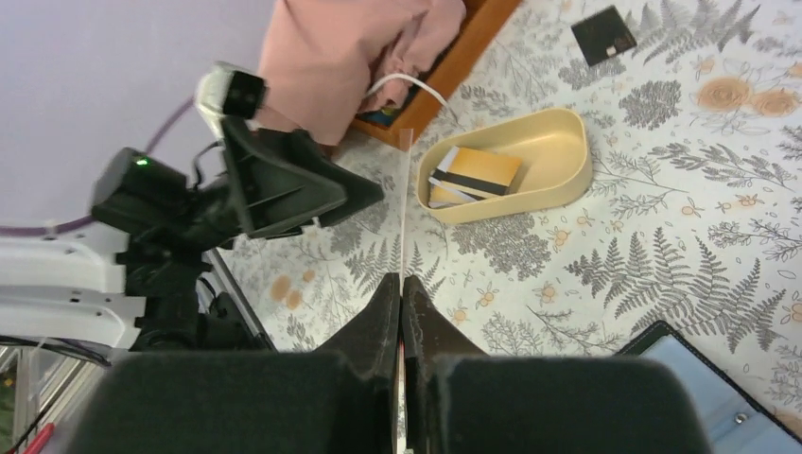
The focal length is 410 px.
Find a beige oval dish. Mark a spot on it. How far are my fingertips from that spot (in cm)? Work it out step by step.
Where the fingertips would meet: pixel (402, 282), depth: about 14.9 cm
Beige oval dish: pixel (541, 137), depth: about 46.2 cm
Ahead = object depth - fingertip depth = 46.2 - 14.9 = 31.3 cm
Right of the fingertips: about 15.5 cm
Down from the fingertips: about -12.5 cm
Distance = sqrt(ahead^2 + right^2 + down^2) = sqrt(31.3^2 + 15.5^2 + (-12.5)^2) = 37.1 cm
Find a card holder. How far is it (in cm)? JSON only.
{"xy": [744, 430], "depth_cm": 27.0}
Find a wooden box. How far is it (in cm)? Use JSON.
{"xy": [477, 28], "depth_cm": 56.5}
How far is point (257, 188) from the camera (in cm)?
31.3
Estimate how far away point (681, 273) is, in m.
0.338
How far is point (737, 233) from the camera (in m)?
0.330
